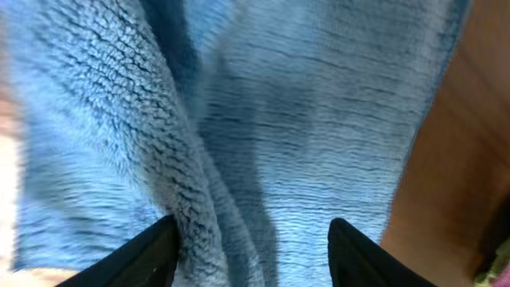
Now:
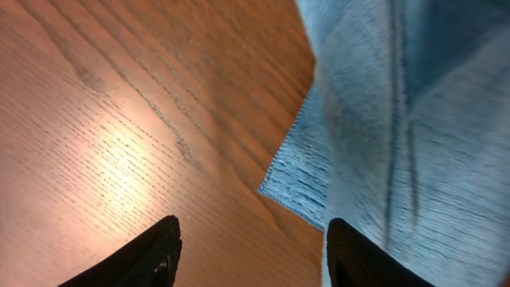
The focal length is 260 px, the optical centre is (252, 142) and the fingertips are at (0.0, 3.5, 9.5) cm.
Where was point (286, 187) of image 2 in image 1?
[62, 247]
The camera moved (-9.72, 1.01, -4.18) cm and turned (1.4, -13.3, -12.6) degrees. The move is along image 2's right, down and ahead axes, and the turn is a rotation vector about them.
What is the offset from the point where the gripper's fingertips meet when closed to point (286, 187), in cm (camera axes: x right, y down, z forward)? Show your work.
In image 1: (62, 247)
Lens distortion: small
Without the rotation = (62, 247) rotated by (-1.4, 13.3, 12.6) degrees = (125, 207)
Shift in x = 125 - 286 = -161 px
Pixels from centre = 125 - 252 = -127 px
Depth = (focal length · move right - pixels from centre · move ahead) / shift = (260 · (-9.72) - (-127) · (-4.18)) / (-161) = (-2527.2 - 530.86) / (-161) = -3058.06 / (-161) = 19.0 cm
Right of the camera = (x - centre x) · depth / focal length = (286 - 252) · 19.0 / 260 = 2.5 cm
Down from the camera = (y - centre y) · depth / focal length = (187 - 142) · 19.0 / 260 = 3.3 cm
Offset = (right, down, depth) - fingertips = (2.5, 3.3, 19.0) - (0.0, 3.5, 9.5) = (2.5, -0.2, 9.5) cm
Is that point where the fingertips would close? no
